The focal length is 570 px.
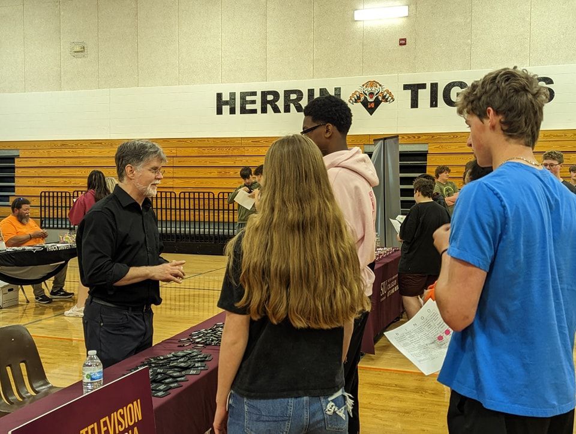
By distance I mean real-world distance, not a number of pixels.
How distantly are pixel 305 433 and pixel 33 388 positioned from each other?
6.15 ft

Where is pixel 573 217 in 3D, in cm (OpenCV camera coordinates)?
(70, 0, 139)

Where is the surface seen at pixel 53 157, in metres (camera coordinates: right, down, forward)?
(-5.84, -1.48, 14.26)

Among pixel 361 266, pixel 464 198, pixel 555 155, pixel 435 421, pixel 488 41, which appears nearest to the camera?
pixel 464 198

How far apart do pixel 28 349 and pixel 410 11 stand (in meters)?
10.6

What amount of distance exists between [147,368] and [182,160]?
12.0 metres

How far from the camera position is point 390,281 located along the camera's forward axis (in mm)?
6117

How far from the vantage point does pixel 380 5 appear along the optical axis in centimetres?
1177

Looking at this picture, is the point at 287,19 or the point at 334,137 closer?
the point at 334,137

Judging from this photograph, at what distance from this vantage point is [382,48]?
38.7 feet

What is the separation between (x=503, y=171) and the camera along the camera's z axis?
1.34m

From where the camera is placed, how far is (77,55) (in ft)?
45.0

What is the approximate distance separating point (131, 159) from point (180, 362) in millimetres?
1048

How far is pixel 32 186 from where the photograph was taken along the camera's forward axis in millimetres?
14531

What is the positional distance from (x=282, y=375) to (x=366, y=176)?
110cm

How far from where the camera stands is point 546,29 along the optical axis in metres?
10.9

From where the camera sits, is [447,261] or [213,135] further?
[213,135]

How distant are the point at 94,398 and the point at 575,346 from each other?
522cm

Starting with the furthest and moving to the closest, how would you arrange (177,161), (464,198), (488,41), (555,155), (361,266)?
(177,161) > (488,41) > (555,155) > (361,266) > (464,198)

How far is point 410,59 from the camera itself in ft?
38.1

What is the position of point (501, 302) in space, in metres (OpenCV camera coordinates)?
(0.50, 0.20, 1.33)

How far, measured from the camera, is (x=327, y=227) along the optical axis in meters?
1.64

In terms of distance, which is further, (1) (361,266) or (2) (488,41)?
(2) (488,41)
